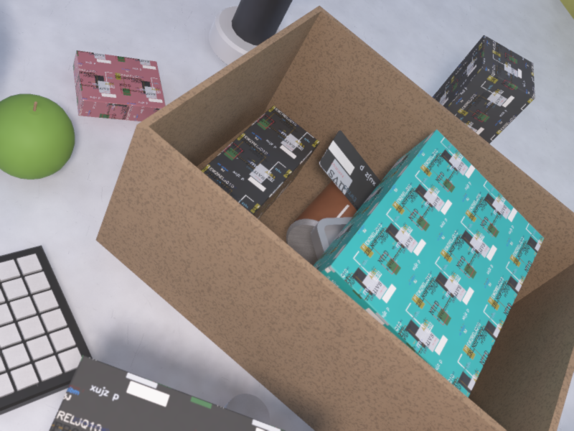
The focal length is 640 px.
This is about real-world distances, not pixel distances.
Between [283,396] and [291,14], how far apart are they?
607mm

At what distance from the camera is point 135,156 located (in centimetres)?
51.6

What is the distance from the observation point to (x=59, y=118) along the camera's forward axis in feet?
1.946

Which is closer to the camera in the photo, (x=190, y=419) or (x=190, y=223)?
(x=190, y=419)

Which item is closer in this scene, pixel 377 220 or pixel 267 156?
pixel 377 220

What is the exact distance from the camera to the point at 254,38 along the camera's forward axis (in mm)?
826

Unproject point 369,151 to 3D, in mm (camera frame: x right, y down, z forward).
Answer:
(98, -76, 762)

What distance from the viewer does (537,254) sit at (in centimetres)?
71.9

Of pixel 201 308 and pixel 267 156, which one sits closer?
pixel 201 308

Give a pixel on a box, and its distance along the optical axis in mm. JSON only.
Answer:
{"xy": [116, 86], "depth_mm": 706}

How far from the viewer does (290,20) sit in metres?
0.964

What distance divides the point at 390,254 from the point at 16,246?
1.102 feet

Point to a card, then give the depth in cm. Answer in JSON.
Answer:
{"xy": [349, 170], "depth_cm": 67.7}

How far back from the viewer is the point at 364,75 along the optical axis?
0.709 meters

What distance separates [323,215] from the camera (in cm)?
65.9

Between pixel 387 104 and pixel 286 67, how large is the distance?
126mm

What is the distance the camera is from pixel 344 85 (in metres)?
0.730

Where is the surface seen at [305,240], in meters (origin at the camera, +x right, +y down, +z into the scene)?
(0.019, 0.026, 0.670)

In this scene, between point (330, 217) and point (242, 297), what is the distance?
0.156m
